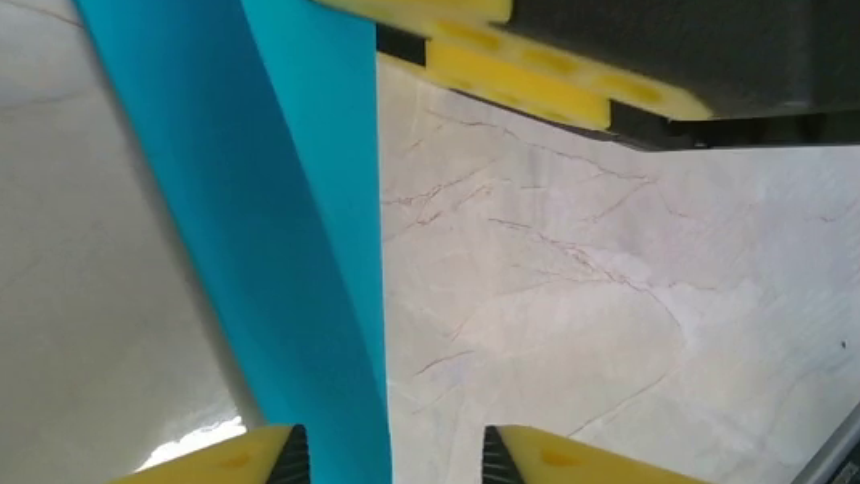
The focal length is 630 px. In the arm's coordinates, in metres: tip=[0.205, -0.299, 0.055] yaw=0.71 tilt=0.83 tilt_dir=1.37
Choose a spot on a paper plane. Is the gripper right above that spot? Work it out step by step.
Paper plane: pixel (262, 153)
Where the gripper would land: (285, 413)
Gap right in the image ~ -0.011 m
Gap up in the image ~ 0.046 m
Image right, in the arm's axes = (cos(yaw), sin(yaw)) = (cos(0.71), sin(0.71)) = (0.758, 0.652)
Image up, in the arm's axes = (-sin(yaw), cos(yaw)) = (-0.652, 0.758)
Move = gap right * image right + gap up * image up = -0.011 * (0.758, 0.652) + 0.046 * (-0.652, 0.758) = (-0.038, 0.028) m
Goal = tip + move = (0.205, -0.299) + (-0.038, 0.028) = (0.167, -0.271) m
Distance to move = sqrt((-0.038)**2 + 0.028**2) = 0.047 m
Lined up (within 0.02 m)? 0.047 >= 0.02, so no
